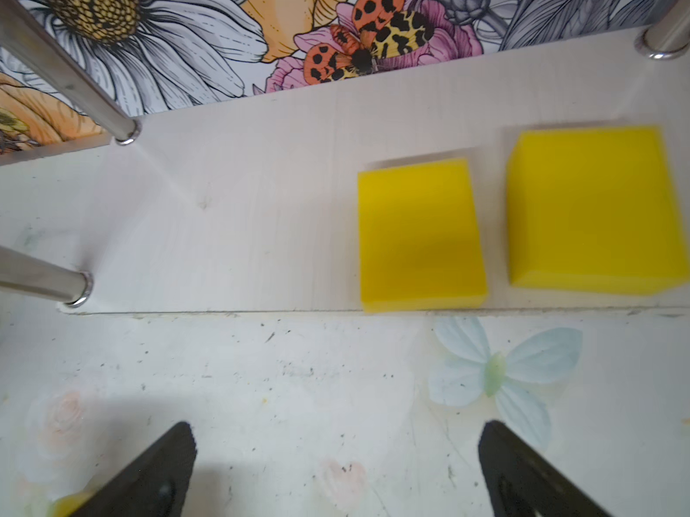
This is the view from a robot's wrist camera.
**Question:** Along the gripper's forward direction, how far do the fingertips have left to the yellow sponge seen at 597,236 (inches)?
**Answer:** 3 in

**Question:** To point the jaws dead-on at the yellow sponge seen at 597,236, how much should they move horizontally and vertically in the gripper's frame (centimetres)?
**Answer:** 14 cm to the right, then 3 cm up

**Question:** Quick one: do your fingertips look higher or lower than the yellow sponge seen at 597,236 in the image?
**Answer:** lower

